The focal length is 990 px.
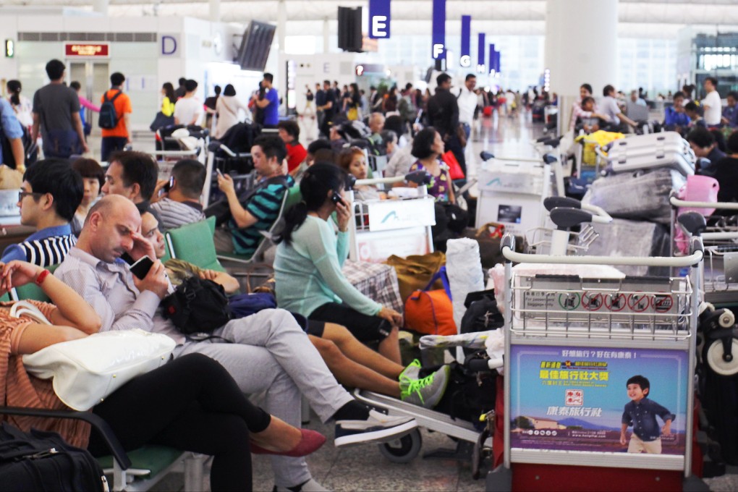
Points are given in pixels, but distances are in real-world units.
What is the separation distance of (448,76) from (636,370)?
9275 mm

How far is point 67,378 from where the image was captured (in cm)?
262

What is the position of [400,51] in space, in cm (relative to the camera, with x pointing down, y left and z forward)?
(-1332, -216, 6769)

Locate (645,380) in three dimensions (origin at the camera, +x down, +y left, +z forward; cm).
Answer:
(37, -76, 271)

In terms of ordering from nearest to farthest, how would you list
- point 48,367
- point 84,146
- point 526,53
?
1. point 48,367
2. point 84,146
3. point 526,53

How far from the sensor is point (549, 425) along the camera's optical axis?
9.07ft

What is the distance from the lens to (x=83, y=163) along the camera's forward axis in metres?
4.62

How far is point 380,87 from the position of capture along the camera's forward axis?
3619 centimetres

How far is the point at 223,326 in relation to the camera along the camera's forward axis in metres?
3.62

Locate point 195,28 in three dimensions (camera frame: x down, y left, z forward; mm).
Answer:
(-6010, 4790, 27281)

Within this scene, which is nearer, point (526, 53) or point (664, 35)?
point (664, 35)

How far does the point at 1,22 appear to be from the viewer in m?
26.4

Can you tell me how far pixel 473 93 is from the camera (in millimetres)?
17312

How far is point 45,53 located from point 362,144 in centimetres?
1922

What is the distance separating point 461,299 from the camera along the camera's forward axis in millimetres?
4531

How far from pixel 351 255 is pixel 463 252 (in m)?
1.08

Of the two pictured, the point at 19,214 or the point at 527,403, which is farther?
the point at 19,214

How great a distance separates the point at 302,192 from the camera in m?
4.42

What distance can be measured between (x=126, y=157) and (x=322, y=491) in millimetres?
1954

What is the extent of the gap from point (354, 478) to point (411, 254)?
7.02 ft

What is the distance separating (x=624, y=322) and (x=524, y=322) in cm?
27

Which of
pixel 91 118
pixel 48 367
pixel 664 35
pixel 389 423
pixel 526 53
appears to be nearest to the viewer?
pixel 48 367

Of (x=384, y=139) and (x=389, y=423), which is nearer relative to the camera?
(x=389, y=423)
